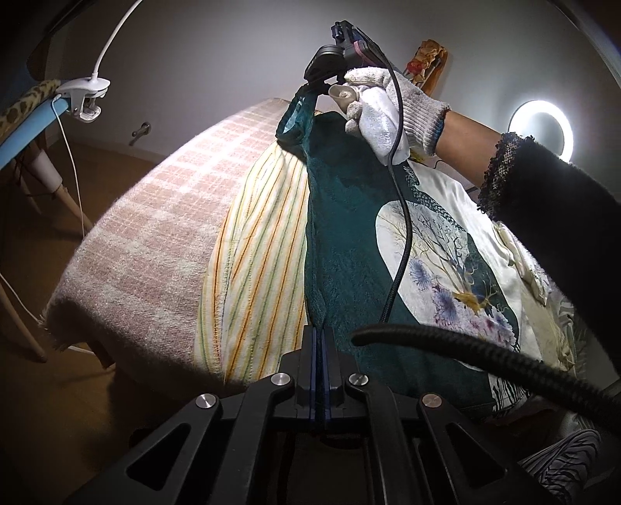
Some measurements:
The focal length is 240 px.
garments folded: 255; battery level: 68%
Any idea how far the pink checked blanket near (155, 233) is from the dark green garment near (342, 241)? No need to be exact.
~171 mm
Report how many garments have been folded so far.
255 garments
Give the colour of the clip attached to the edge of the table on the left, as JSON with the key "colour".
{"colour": "white"}
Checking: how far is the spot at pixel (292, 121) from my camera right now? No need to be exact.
~300 mm
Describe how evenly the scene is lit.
Unevenly, bright centre with dark corners
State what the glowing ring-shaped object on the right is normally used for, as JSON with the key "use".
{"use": "providing light"}
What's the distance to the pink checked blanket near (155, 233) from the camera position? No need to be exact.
~163 mm
